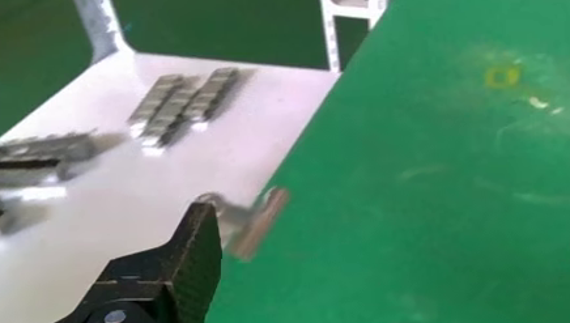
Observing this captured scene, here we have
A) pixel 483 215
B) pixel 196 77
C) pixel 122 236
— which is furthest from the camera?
pixel 196 77

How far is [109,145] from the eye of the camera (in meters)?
0.73

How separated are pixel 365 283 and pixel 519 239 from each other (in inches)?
4.57

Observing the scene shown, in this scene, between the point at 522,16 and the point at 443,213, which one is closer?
the point at 443,213

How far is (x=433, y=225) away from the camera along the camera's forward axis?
0.41 metres

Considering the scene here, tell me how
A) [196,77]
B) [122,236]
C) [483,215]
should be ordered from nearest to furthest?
[483,215]
[122,236]
[196,77]

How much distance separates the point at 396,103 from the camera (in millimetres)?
542

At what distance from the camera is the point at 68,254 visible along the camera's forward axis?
595 millimetres

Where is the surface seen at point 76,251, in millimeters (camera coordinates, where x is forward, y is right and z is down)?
(596, -206, 91)

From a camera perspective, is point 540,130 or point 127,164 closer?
point 540,130

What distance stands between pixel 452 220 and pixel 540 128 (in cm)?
14.2

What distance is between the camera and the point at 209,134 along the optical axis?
0.72m

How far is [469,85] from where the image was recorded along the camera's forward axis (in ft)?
1.80

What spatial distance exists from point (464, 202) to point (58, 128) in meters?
0.56

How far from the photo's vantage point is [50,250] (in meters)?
0.60

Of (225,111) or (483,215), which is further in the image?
(225,111)

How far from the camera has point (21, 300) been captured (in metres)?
0.56

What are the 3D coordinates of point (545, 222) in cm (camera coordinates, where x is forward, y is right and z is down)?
(39.4, 19.1, 4.5)

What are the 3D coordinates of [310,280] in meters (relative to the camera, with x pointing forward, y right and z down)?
(0.384, 0.018, 0.081)

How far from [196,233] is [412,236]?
0.29 metres

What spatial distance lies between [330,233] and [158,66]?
545 mm

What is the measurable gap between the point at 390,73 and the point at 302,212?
0.22m

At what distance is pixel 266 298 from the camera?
37.7 cm
